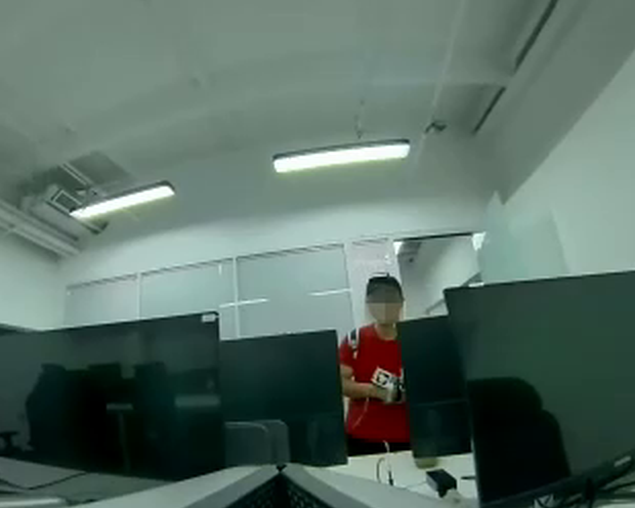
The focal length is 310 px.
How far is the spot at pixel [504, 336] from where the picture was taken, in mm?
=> Roughly 465 millimetres.
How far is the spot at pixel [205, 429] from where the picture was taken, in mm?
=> Roughly 408 millimetres.
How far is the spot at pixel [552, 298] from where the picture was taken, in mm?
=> Roughly 498 millimetres.
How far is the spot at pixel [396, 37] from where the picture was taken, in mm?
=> Roughly 2459 millimetres.
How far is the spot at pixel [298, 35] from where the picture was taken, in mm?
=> Roughly 2360 millimetres.
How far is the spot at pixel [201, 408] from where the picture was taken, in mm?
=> Roughly 419 millimetres.
